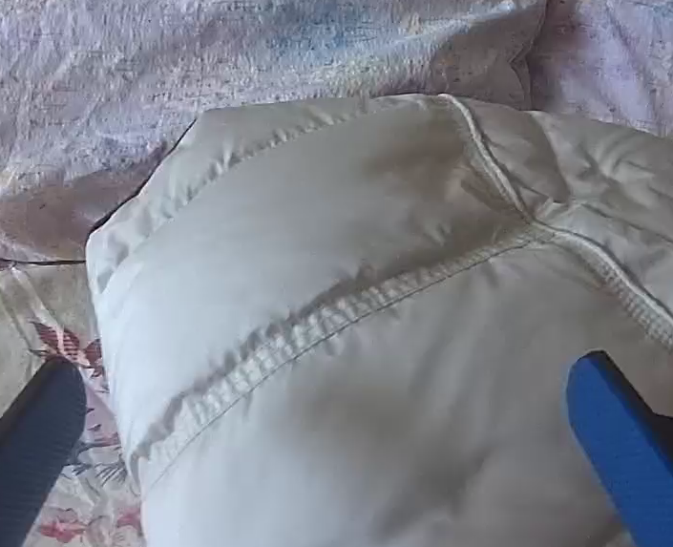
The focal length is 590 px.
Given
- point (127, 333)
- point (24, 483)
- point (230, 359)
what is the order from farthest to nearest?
point (127, 333) → point (230, 359) → point (24, 483)

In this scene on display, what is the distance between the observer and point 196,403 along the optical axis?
16.2 cm

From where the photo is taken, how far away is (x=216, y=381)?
0.530 ft

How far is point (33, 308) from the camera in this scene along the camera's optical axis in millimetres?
288

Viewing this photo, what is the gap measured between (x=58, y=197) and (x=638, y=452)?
291 mm

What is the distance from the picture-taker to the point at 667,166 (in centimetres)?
23.7

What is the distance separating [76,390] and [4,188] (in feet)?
0.72

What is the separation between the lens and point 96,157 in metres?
0.28

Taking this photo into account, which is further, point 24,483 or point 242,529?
point 242,529

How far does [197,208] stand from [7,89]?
179mm

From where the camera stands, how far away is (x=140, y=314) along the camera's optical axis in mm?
186

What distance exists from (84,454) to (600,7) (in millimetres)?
398

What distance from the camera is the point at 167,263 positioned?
18.8cm

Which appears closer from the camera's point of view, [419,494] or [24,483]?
[24,483]

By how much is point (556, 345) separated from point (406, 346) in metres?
0.05

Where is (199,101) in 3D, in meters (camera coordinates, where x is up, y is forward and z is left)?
(0.089, 0.292, 0.073)

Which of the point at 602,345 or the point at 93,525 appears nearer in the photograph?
the point at 602,345

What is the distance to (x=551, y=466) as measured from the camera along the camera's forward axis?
0.13 meters

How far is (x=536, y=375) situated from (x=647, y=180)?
12.8 centimetres

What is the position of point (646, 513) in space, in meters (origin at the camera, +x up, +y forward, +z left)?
(-0.041, 0.081, -0.050)

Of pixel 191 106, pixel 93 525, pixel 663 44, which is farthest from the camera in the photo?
pixel 663 44

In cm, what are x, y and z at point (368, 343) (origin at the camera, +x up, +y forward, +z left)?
(-1.9, 15.7, -0.8)

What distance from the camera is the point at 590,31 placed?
340 millimetres
